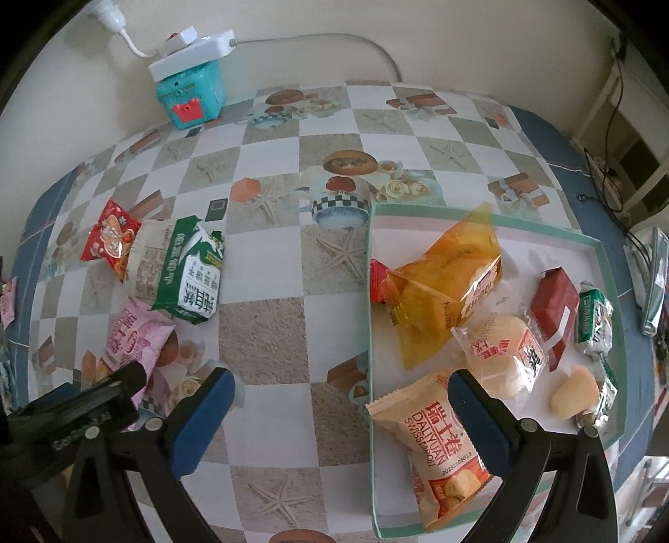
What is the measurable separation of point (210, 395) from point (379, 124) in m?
0.305

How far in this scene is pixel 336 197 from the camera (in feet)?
0.693

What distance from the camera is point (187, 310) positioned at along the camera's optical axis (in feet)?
0.488

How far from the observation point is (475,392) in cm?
8.0

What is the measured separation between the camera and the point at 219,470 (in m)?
0.139

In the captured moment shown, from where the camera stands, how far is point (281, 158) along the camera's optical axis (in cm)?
22.7

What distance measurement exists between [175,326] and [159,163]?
233mm

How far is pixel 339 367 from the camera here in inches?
6.58

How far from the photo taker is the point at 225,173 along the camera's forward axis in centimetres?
22.2

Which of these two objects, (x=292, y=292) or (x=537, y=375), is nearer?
(x=537, y=375)

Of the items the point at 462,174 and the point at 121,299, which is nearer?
the point at 121,299

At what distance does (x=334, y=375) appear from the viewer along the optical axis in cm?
16.5

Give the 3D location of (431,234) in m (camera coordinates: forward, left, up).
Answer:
(0.197, -0.076, 0.049)

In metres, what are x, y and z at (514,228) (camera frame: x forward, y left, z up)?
(0.187, -0.158, 0.060)

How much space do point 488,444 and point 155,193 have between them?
1.116 ft

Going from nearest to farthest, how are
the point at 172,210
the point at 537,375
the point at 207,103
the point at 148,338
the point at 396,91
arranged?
the point at 537,375 → the point at 148,338 → the point at 172,210 → the point at 207,103 → the point at 396,91

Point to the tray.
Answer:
(374, 317)

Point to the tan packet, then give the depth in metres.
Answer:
(439,450), 0.111 metres

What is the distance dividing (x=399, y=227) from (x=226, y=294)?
144 mm
